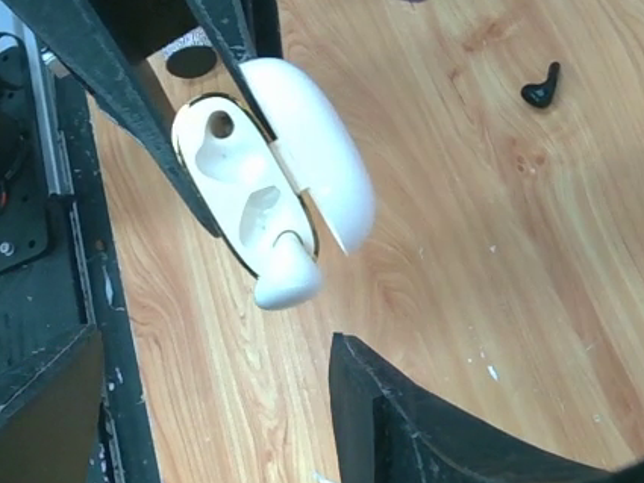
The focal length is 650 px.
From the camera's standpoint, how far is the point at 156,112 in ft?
0.567

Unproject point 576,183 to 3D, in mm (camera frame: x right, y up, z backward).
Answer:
(141, 32, -386)

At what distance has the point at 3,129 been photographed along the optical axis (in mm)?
471

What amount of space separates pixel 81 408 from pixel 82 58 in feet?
0.306

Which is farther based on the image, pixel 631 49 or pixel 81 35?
pixel 631 49

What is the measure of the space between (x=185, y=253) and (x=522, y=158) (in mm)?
221

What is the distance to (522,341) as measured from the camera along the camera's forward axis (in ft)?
1.206

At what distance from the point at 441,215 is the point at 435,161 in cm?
3.6

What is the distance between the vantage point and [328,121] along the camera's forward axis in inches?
5.90

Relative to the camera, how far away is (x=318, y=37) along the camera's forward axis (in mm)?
463

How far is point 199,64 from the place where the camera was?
0.468 m

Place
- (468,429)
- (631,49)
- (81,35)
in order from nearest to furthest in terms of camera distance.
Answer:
(468,429) < (81,35) < (631,49)

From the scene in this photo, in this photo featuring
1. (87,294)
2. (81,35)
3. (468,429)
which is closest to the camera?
(468,429)

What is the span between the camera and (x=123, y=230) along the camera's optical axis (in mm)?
459

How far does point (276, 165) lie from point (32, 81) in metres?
0.437

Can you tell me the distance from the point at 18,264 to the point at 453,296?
12.41 inches

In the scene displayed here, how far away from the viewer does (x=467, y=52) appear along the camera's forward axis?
1.405 ft

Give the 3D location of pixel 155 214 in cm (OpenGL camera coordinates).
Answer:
(-12.0, 2.0, -45.6)

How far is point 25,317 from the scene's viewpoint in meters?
0.458

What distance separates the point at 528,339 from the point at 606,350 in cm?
3.8

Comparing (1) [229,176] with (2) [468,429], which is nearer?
(2) [468,429]

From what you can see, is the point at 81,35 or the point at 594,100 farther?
the point at 594,100

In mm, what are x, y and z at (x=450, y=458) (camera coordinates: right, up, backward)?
(14, -25, -75)
